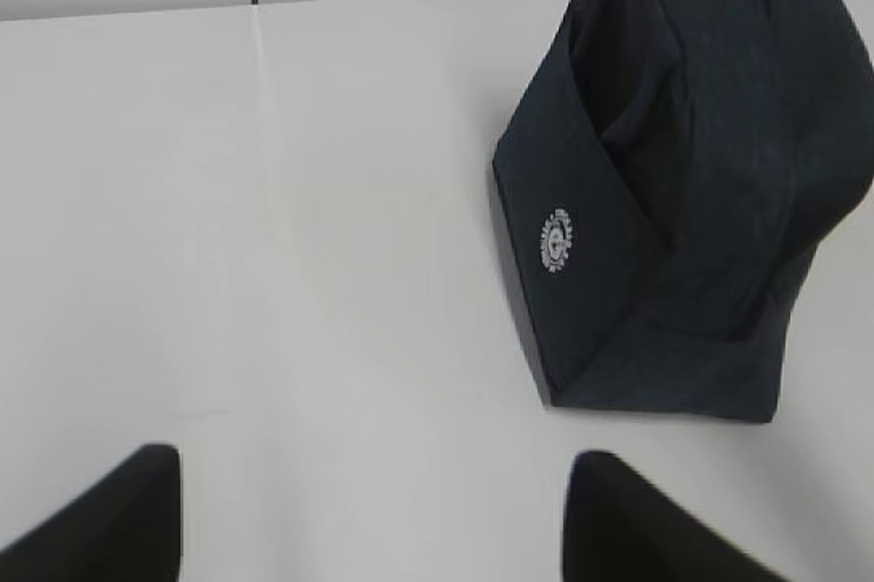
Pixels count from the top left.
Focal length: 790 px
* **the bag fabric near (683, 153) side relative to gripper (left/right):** right
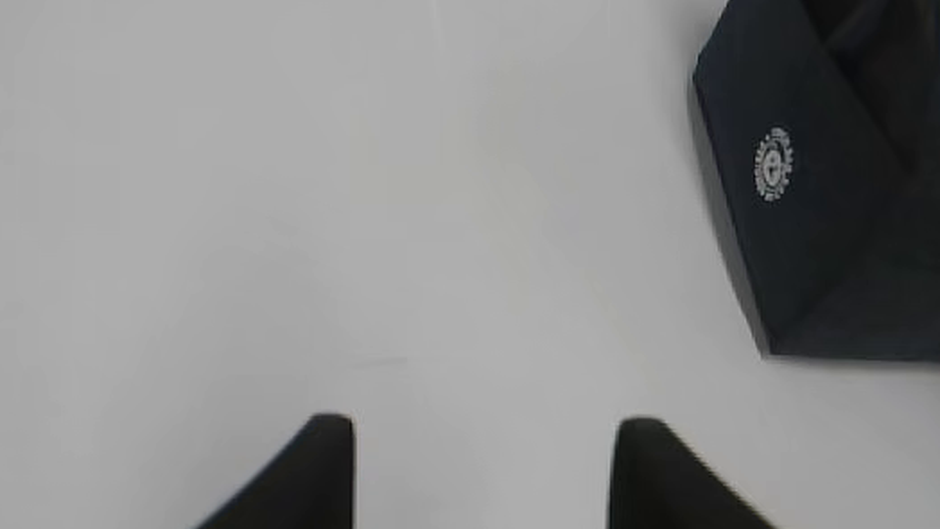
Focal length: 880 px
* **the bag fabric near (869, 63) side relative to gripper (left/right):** right
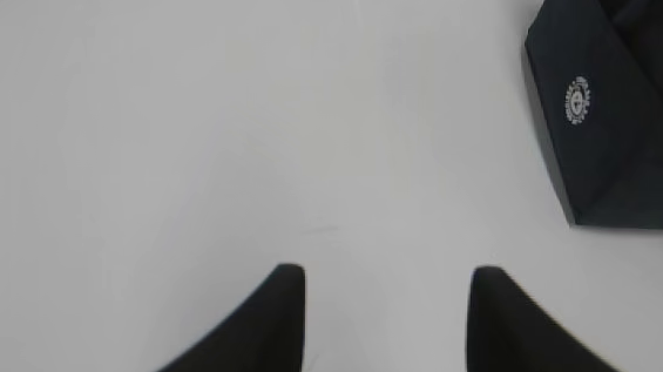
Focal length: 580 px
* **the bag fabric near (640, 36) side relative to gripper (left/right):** right
